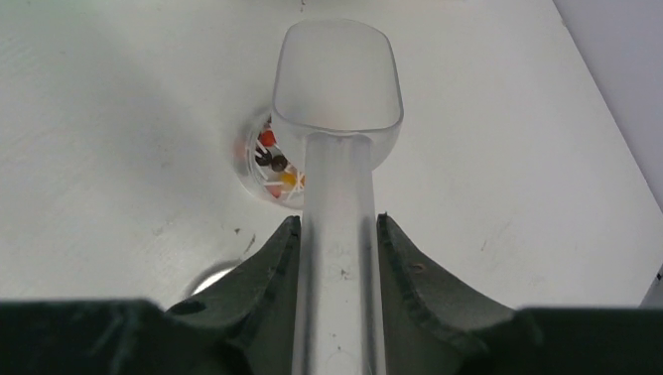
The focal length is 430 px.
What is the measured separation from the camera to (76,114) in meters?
0.310

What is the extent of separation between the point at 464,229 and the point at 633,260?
0.324m

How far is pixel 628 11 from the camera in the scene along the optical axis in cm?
46.4

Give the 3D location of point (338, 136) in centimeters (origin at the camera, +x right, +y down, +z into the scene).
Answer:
(0.3, -1.9, 16.2)

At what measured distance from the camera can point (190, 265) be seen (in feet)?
1.146

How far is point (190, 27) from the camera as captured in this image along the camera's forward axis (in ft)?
1.111

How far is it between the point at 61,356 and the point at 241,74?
0.347 m

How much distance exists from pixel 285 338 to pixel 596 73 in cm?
60.9

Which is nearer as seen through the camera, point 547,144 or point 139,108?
point 139,108

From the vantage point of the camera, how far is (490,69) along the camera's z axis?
475 mm

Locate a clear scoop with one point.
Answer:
(339,79)

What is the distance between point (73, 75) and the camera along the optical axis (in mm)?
308

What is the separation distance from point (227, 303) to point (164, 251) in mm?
289

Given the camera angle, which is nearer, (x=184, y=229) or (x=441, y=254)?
(x=184, y=229)

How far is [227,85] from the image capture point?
1.161 feet

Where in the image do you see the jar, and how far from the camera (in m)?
(265, 157), 0.354 m

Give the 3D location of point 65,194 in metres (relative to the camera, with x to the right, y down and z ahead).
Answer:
(-0.190, 0.005, 0.310)

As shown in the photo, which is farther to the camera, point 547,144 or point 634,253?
point 634,253

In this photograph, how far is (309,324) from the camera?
11.7cm
